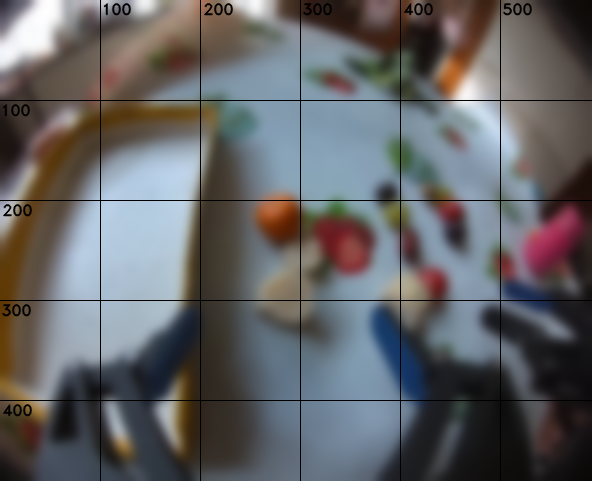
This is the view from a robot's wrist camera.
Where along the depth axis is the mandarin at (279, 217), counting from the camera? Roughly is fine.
Looks like 6 inches.
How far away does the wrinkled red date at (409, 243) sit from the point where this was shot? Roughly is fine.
Close to 7 inches.
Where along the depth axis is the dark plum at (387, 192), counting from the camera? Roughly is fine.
Approximately 8 inches.
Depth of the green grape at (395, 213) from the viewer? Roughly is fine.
8 inches, roughly.
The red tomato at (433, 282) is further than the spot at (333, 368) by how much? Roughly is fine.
1 inch farther.
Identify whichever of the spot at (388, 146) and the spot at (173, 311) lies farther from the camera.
I'd go with the spot at (388, 146).
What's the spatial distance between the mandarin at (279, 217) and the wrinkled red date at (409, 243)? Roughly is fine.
About 5 inches, straight-line.
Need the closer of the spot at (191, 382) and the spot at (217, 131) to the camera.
The nearer one is the spot at (191, 382).
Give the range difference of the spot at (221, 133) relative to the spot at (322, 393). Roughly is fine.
Close to 4 inches.
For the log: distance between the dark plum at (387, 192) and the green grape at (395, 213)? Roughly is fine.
Roughly 1 inch in a straight line.
